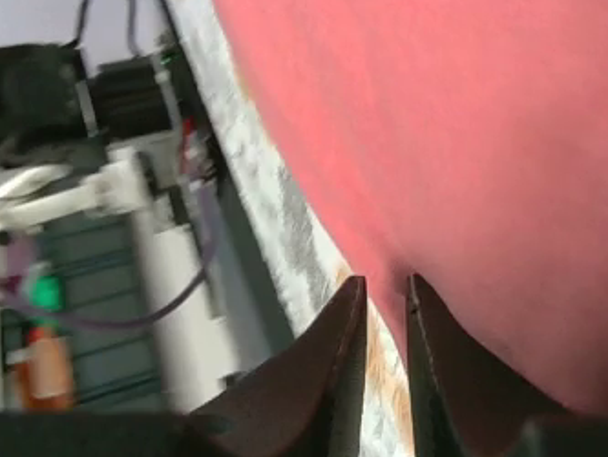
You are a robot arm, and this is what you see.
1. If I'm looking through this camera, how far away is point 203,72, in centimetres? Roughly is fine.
Somewhere near 44cm.
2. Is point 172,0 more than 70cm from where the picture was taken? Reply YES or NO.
NO
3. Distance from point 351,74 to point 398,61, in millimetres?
approx 22mm
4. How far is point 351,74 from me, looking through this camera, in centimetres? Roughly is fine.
Point 351,74 sits about 14cm away.
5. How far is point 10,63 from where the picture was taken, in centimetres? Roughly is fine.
I'd say 52cm.
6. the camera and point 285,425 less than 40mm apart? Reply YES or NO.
NO
